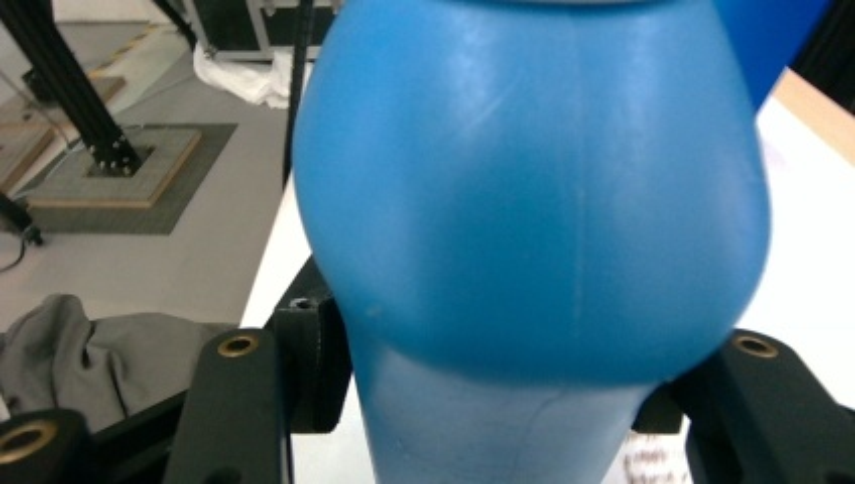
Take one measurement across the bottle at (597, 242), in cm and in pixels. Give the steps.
Real size ≈ 5.9 cm
Opposite edges: (311, 242), (767, 242)
Apparent size = 767 - 311 = 456 px
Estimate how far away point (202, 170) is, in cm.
148.1
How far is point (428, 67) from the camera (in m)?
0.05
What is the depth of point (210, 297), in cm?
112.2
